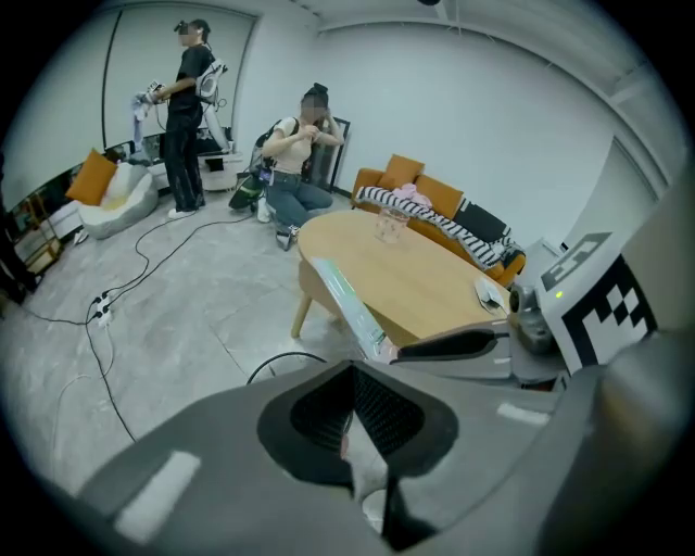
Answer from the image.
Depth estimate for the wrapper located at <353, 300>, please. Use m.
Around 0.207 m.
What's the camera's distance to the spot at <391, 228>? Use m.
Around 0.451 m.
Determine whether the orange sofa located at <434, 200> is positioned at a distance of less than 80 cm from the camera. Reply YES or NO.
NO.
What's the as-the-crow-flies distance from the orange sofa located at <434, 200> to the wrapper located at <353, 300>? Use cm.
Around 174.9 cm.
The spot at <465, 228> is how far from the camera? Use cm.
Around 153.7 cm.
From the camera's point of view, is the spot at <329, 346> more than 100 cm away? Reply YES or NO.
NO.
